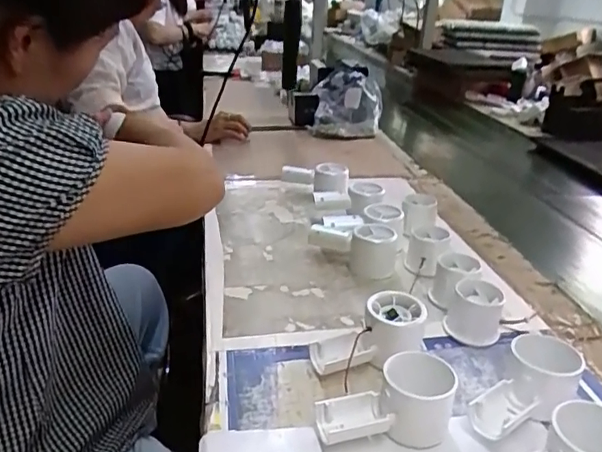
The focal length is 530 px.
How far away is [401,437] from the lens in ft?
1.422

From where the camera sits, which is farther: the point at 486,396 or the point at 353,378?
the point at 353,378

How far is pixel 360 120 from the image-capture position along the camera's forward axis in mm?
1313

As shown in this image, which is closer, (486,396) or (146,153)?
(486,396)

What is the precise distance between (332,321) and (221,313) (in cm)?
12.1

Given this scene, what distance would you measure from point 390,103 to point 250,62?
30.29 inches

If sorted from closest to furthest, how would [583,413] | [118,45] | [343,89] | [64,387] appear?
1. [583,413]
2. [64,387]
3. [118,45]
4. [343,89]

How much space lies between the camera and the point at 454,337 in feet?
1.876

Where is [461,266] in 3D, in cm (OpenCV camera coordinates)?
(19.2, 4.8, 63.7)

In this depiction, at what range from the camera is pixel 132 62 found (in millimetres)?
1103

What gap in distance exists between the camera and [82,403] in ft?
1.944

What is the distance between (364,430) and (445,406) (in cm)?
6.9

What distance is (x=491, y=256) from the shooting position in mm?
751

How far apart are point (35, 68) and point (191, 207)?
19.5 centimetres

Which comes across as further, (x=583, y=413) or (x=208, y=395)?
(x=208, y=395)

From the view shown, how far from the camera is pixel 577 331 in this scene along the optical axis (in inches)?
23.42

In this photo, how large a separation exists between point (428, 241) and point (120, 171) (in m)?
0.397

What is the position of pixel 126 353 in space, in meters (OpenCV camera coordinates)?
(-0.208, 0.153, 0.638)

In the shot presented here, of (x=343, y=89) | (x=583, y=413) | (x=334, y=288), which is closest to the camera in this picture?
(x=583, y=413)

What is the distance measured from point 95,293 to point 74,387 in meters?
0.106

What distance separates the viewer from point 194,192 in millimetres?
545

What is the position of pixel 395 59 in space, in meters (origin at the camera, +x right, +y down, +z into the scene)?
(0.449, -0.793, 2.548)

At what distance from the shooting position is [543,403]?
0.453 metres
